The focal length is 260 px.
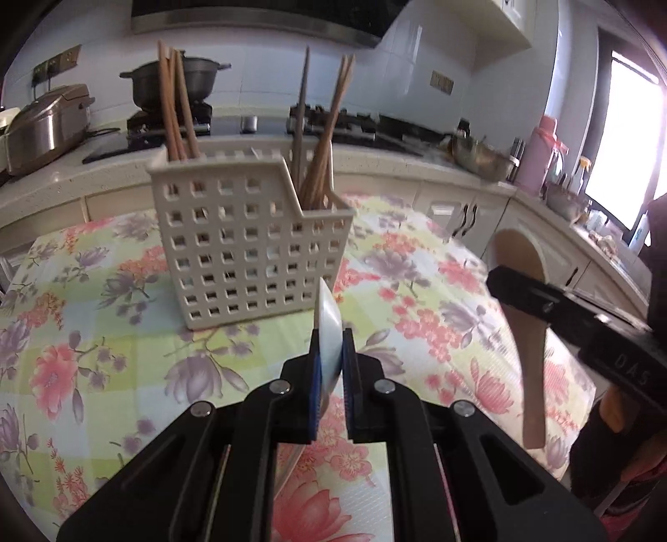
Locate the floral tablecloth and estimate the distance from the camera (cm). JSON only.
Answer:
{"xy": [417, 300], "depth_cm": 30.0}

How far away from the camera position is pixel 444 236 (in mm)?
470

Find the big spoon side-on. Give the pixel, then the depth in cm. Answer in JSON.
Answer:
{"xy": [531, 354], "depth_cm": 10.5}

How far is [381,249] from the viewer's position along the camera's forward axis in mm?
377

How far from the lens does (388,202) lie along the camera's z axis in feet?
1.784

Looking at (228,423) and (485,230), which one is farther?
(485,230)

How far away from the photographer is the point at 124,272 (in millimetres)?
235

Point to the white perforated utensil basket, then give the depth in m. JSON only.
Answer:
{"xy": [250, 246], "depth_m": 0.175}

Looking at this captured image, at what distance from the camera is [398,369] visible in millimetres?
217

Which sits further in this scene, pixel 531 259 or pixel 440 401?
pixel 440 401

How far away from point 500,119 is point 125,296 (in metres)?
1.591

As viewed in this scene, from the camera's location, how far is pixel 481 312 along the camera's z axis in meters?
0.305

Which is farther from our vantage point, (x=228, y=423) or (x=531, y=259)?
(x=531, y=259)

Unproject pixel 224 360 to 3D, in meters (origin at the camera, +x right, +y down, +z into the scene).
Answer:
(-0.089, 0.071, 0.191)

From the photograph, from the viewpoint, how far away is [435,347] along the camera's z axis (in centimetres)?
24.5

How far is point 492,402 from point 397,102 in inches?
49.24

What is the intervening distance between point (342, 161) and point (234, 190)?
0.355m

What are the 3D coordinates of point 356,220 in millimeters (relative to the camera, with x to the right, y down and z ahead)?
(41, -94, 439)

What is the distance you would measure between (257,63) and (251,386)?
999 mm

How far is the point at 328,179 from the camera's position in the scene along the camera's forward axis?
22.3 centimetres

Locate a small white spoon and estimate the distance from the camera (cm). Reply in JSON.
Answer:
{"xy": [327, 334], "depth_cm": 11.0}
